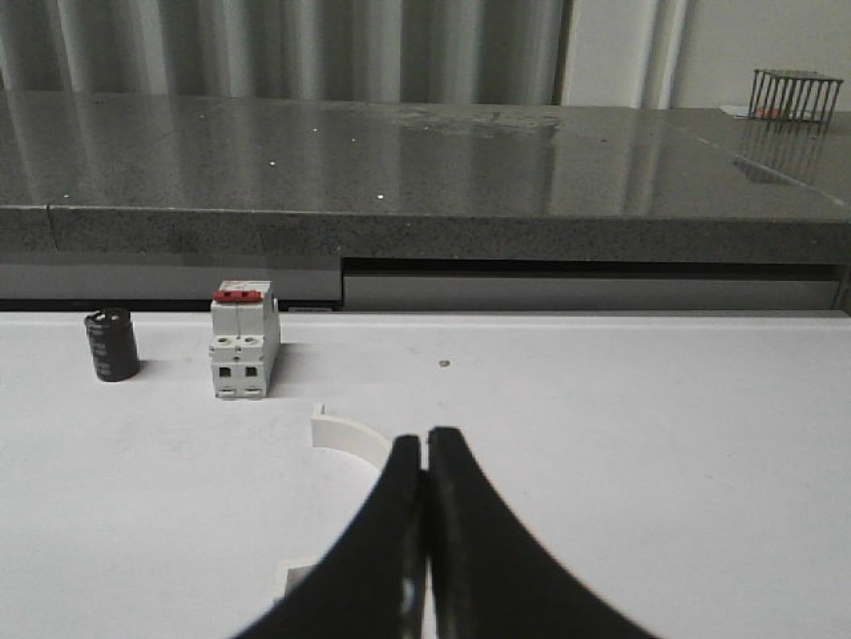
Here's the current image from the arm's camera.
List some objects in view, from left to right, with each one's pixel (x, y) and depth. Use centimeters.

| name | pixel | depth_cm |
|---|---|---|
| black cylinder | [111, 333] | 46.4 |
| white box with red top | [243, 348] | 44.5 |
| white curved plastic part | [355, 438] | 40.5 |

